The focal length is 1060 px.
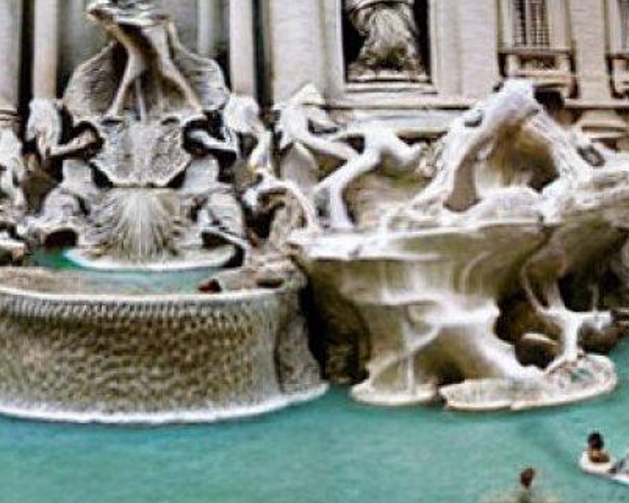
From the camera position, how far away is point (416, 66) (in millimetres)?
19605

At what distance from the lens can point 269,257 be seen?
48.0ft

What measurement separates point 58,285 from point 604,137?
1207cm

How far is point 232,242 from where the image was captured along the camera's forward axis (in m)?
15.4

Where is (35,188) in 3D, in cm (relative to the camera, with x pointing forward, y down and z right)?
(1688, -100, -454)

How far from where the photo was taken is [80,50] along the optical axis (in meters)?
19.1

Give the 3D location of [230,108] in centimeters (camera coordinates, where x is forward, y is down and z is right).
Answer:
(1744, -235, -138)

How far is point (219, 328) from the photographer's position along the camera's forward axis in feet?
42.1

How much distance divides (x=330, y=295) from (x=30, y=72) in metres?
7.90

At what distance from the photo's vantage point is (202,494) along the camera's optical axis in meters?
9.79

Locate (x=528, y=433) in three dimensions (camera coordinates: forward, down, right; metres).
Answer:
(11.55, 1.82, 2.13)

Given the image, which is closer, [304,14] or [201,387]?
[201,387]

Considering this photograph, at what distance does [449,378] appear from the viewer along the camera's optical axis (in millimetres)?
13612

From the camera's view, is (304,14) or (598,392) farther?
(304,14)

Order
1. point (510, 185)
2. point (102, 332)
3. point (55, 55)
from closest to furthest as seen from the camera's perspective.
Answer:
point (102, 332), point (510, 185), point (55, 55)

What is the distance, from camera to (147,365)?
12635mm

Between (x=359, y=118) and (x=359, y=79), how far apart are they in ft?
3.78

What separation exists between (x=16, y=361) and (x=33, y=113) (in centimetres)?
562

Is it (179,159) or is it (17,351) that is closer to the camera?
(17,351)

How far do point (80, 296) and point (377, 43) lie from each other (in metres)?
8.97

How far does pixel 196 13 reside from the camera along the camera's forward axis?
2015 cm

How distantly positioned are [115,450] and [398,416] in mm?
3331

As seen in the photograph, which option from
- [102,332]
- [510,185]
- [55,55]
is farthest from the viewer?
[55,55]
